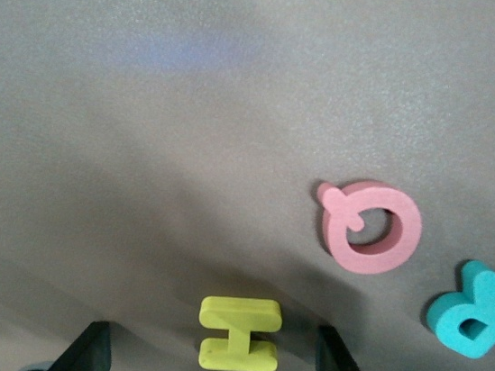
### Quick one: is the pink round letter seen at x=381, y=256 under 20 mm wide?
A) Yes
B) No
B

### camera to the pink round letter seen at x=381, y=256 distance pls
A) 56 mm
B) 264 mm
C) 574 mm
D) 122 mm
D

